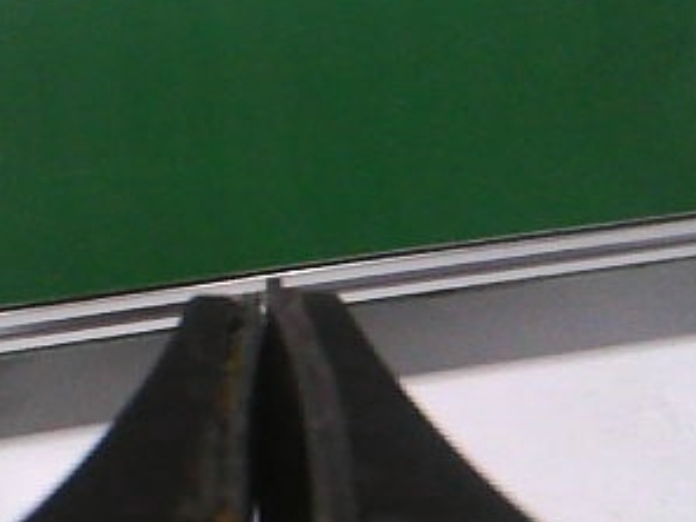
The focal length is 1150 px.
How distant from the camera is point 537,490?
40.0cm

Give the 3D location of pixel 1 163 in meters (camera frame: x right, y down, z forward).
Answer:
(-0.114, -0.032, 0.373)

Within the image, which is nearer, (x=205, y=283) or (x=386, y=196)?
(x=205, y=283)

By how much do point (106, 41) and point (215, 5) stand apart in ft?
0.146

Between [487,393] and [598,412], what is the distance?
3.8 centimetres

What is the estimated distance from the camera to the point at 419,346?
0.430 m

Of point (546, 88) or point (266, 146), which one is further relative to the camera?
point (546, 88)

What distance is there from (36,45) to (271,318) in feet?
1.069

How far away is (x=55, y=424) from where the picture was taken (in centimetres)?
39.7

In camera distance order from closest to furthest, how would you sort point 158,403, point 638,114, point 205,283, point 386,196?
point 158,403 → point 205,283 → point 386,196 → point 638,114

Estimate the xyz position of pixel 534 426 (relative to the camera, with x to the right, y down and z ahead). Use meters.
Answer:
(0.064, 0.056, 0.415)

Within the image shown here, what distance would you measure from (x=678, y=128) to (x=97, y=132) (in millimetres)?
200

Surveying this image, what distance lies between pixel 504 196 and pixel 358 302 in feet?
0.193

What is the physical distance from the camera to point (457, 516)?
7.9cm

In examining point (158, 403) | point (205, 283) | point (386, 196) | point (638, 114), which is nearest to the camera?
point (158, 403)

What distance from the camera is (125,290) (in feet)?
1.140

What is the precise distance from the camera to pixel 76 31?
0.414 metres

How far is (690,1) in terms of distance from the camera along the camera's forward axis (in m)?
0.450

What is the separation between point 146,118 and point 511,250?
130 mm

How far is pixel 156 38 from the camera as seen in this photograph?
1.365 feet

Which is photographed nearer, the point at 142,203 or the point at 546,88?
the point at 142,203

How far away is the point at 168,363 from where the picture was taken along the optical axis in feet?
0.334

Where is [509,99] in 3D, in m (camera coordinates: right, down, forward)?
(0.057, -0.057, 0.410)
